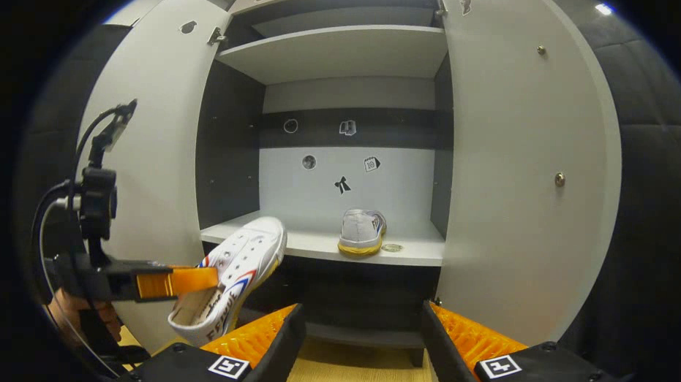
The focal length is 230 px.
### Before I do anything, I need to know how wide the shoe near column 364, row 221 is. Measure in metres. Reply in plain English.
Width-wise, the shoe near column 364, row 221 comes in at 0.065 metres.

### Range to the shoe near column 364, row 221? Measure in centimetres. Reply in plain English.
Seen from the camera, the shoe near column 364, row 221 lies at a depth of 34.9 centimetres.

